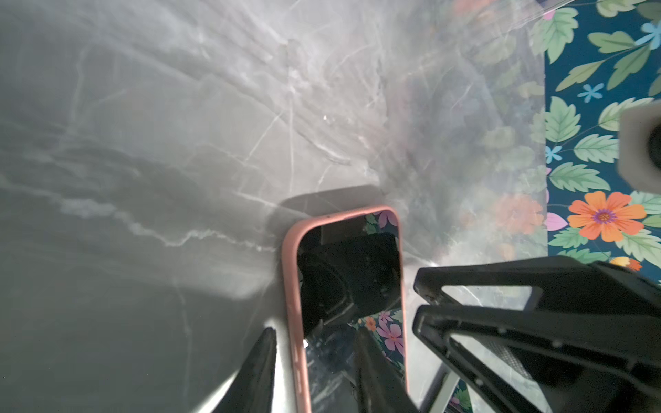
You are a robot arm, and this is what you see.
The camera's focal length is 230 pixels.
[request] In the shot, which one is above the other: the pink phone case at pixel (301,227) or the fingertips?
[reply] The pink phone case at pixel (301,227).
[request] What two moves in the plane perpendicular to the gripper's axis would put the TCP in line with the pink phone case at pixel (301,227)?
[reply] 0.006 m to the left, 0.036 m up.
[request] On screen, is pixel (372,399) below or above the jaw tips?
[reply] Below.
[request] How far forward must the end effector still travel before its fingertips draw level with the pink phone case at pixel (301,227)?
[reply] 0.025 m.
